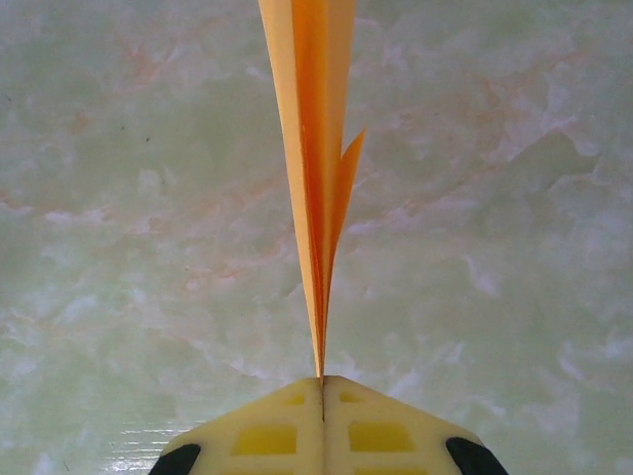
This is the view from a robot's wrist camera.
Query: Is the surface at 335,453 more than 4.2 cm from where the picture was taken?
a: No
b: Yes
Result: b
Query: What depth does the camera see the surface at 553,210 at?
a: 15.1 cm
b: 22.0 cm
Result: b
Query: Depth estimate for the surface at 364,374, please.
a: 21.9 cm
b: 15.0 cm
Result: a
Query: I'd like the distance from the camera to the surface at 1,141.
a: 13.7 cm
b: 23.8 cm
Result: b
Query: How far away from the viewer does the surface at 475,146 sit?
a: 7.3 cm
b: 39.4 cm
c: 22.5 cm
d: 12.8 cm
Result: c
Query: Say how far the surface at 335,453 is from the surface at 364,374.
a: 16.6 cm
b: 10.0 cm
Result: a
